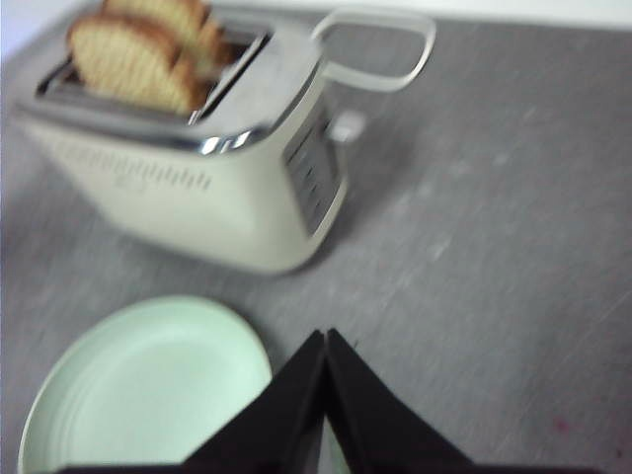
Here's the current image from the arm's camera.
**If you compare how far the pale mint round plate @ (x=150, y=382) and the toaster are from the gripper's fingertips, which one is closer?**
The toaster

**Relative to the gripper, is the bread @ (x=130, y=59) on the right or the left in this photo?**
Left

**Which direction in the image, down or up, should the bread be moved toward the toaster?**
Down

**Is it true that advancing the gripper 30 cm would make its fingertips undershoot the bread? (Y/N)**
N

